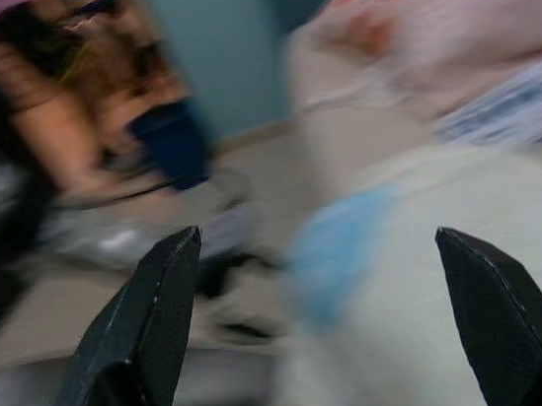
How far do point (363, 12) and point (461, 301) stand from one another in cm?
79.5

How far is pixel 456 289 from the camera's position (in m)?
0.102

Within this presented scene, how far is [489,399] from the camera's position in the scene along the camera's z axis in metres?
0.085

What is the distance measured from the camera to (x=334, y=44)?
891 mm

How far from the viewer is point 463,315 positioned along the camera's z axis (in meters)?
0.098

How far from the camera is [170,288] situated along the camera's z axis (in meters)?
0.088

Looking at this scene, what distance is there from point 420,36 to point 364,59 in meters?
0.184

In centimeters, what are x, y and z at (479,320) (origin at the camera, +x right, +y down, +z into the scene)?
(4.7, 2.6, 9.0)

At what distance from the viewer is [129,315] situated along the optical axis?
7.7 centimetres

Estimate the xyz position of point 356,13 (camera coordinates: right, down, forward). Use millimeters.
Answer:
(171, -380, 788)

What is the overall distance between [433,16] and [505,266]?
2.171ft

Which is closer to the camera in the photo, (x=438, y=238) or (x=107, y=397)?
(x=107, y=397)

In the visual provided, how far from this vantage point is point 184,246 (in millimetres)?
101

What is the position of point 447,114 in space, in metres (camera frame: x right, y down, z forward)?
(0.255, -0.127, 0.570)

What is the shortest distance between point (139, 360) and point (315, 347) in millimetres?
206

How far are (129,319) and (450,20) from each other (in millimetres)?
696

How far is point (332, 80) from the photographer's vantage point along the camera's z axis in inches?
32.77

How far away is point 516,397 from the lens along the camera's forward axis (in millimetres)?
75
